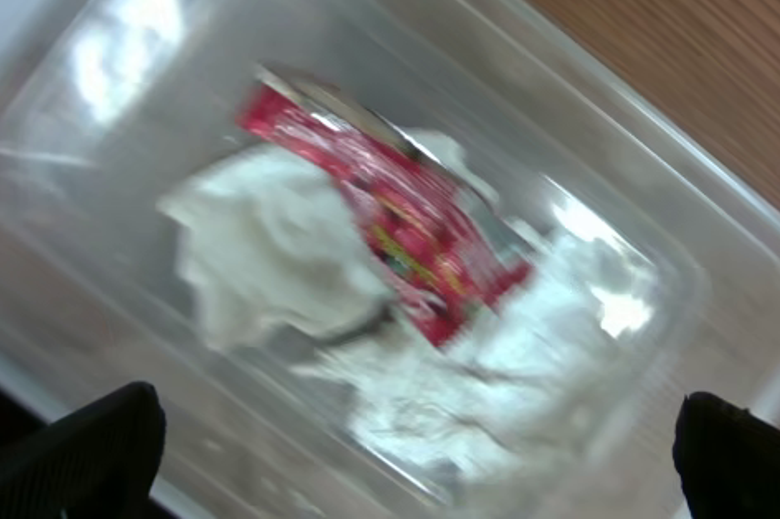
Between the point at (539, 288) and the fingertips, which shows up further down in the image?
The fingertips are further down in the image.
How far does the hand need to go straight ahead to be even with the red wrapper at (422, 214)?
About 0.14 m along the axis.
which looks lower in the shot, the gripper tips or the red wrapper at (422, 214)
In the shot, the gripper tips appear lower than the red wrapper at (422, 214).
